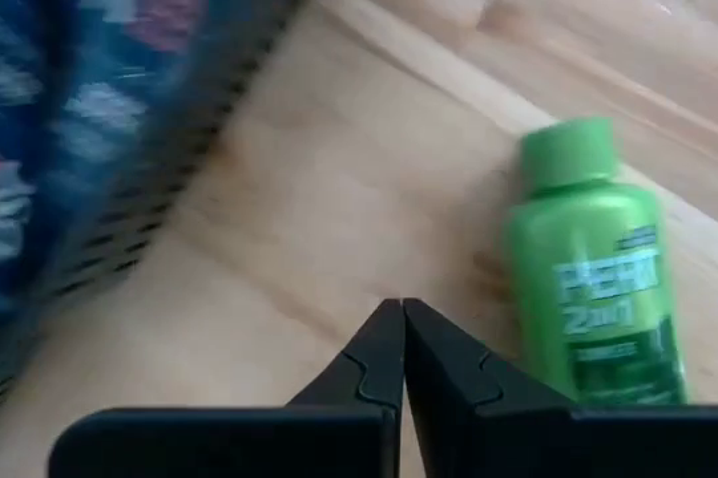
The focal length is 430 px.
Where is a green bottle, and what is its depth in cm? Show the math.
Location: (592, 266)
Edges: (512, 281), (667, 255)
Apparent size = sqrt((667 - 512)^2 + (281 - 255)^2) = 157 px
True size ≈ 3.8 cm
Distance from the camera = focal length * true size / apparent size = 430 * 3.8 / 157 = 10.4 cm
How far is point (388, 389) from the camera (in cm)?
6.2
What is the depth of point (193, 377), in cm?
14.3
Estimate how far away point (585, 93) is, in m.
0.127
